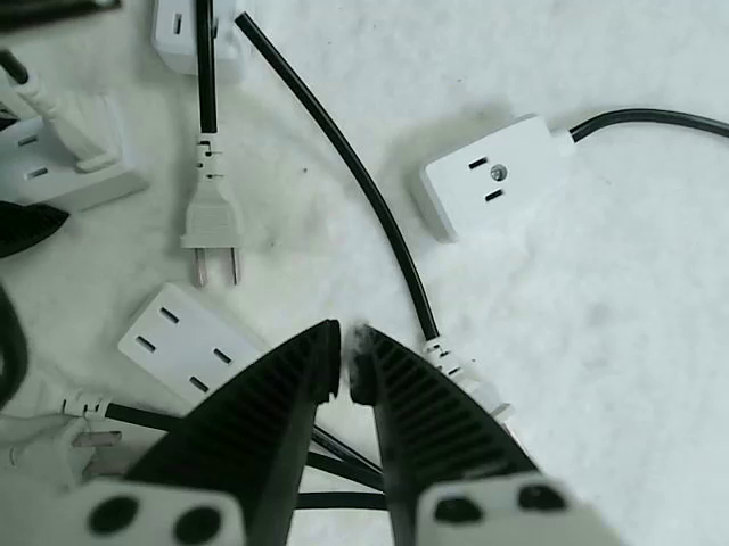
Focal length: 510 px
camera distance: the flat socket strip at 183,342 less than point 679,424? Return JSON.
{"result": true}

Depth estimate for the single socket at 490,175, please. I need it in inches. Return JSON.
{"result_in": 6.7}

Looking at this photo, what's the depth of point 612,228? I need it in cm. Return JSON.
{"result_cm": 19.4}

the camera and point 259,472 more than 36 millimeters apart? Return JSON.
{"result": true}

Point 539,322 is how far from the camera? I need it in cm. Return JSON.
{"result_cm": 19.3}

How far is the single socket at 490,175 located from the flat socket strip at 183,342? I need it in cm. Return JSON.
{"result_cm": 11.5}

